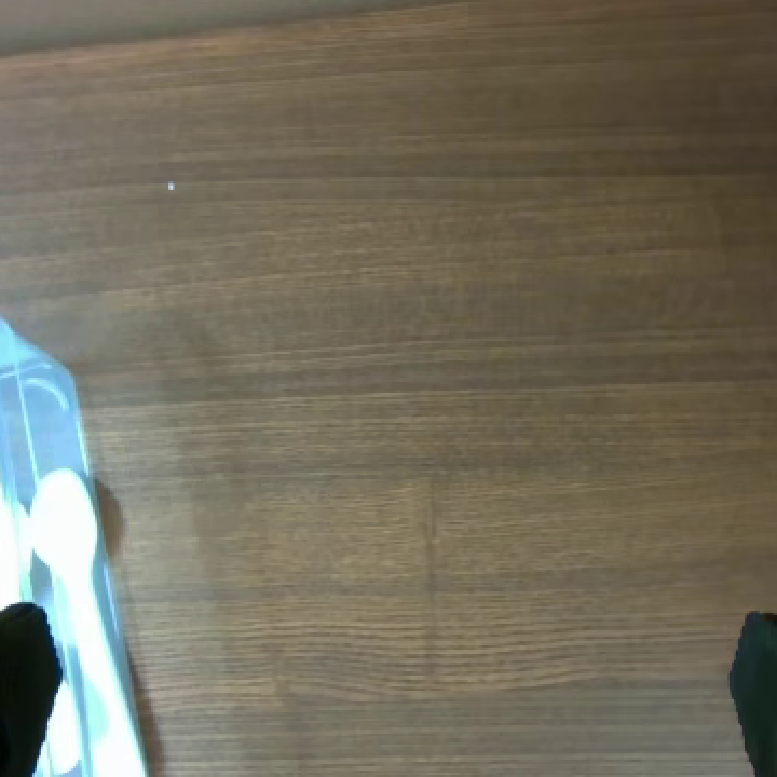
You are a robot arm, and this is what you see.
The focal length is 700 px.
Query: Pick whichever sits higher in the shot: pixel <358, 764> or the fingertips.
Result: the fingertips
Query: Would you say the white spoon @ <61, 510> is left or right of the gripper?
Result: left
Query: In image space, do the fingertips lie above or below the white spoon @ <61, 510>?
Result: below
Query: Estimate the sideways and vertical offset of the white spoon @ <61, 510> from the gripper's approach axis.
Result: left: 0.164 meters and down: 0.126 meters
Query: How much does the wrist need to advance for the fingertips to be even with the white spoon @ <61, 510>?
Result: 0.213 meters
